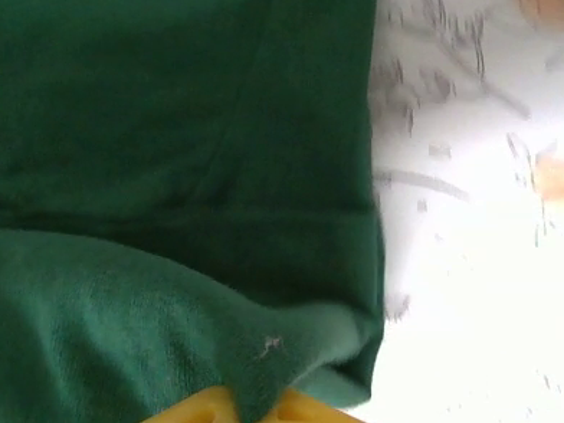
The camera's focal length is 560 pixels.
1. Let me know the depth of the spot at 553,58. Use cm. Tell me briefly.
Roughly 17.7cm from the viewpoint.
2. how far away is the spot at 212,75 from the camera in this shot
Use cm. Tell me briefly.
Around 21.5cm.
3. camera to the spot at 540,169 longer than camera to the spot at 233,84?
nope
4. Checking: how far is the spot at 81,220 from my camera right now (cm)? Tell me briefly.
About 23.7cm from the camera.
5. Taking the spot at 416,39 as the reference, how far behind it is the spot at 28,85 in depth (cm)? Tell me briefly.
Just about 5.2cm.
